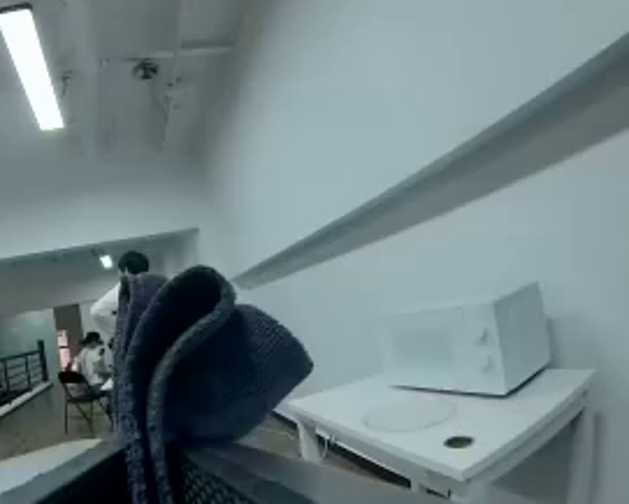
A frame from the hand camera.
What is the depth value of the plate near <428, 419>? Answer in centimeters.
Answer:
around 92.6 cm
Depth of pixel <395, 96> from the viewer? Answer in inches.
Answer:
around 55.9 in
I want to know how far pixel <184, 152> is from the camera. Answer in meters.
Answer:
around 3.870 m
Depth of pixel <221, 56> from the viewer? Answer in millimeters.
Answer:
around 2640 mm
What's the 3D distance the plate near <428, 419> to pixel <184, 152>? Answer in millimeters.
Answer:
around 3793 mm
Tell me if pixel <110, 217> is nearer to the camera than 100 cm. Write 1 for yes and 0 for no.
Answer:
0
